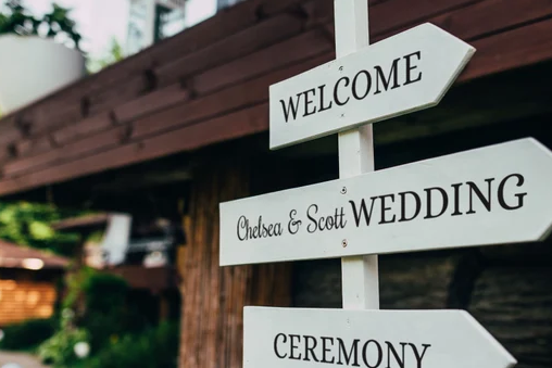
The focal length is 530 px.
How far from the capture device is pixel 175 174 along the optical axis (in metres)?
4.23

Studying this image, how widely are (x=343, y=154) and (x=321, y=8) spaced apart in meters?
1.31

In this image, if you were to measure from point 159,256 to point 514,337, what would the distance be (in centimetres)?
900

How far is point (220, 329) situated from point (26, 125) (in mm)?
2634

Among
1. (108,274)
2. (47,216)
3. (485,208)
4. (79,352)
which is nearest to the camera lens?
(485,208)

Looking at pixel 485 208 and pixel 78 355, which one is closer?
pixel 485 208

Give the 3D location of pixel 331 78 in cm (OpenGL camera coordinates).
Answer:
(16, 30, -150)

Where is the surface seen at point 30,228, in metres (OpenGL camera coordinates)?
(-10.93, -1.99, -23.75)

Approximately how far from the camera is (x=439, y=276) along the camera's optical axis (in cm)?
306

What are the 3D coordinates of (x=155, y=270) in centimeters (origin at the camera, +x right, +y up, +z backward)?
(-215, -156, -951)

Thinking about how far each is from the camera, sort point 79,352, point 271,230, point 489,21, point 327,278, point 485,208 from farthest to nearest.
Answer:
point 79,352 → point 327,278 → point 489,21 → point 271,230 → point 485,208

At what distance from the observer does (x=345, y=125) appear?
4.70 ft

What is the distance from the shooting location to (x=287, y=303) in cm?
351

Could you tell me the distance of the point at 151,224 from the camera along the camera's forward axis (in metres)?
11.2

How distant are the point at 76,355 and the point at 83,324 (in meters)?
0.69

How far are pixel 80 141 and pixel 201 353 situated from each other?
5.90ft

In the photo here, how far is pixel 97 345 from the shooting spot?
9.35 metres

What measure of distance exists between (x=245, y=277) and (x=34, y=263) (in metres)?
17.3

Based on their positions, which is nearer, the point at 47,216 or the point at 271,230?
the point at 271,230

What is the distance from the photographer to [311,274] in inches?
142

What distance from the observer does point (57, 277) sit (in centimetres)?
1992

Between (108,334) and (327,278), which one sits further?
(108,334)

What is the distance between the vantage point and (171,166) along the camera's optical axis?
386cm
